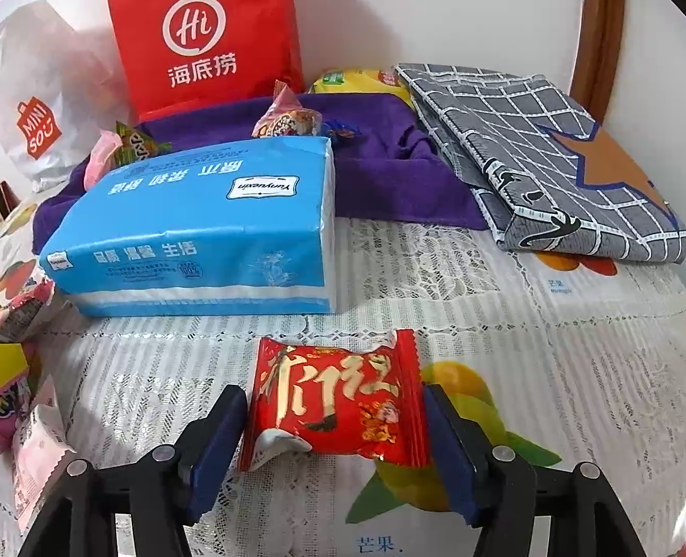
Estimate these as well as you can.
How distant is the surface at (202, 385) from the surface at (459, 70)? 45.8 centimeters
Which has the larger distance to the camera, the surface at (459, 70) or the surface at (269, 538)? the surface at (459, 70)
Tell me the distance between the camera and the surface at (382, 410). 9.5 centimeters
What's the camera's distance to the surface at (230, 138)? 31.5 centimeters
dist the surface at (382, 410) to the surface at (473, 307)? 8.1 centimeters
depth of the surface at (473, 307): 15.0 centimeters
